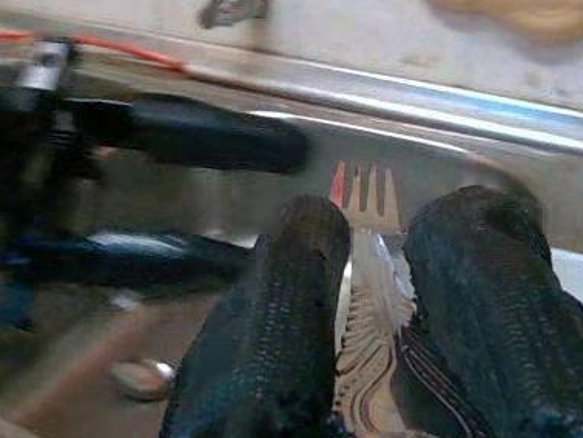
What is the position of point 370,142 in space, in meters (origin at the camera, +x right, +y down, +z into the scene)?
(0.071, -0.070, 0.554)

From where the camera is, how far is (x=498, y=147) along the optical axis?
52.0cm

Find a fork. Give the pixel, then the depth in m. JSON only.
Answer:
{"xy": [378, 406], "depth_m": 0.075}

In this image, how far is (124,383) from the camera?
1.635ft

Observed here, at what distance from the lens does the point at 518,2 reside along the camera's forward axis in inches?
20.03

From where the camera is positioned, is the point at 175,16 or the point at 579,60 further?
the point at 175,16

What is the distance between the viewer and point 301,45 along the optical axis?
655mm

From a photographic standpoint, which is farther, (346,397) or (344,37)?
(344,37)

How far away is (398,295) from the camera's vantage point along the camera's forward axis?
4.23 inches

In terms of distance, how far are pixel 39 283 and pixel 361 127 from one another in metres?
0.398

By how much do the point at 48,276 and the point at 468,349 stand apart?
16.4 centimetres

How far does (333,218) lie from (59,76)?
5.78 inches

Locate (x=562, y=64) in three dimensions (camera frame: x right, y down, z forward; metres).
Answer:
(0.242, -0.139, 0.529)

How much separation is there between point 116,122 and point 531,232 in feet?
0.542

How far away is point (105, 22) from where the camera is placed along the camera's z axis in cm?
78.1

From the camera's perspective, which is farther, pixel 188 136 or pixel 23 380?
pixel 23 380

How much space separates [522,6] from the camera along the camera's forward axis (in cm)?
50.9

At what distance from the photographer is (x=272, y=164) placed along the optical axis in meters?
0.214
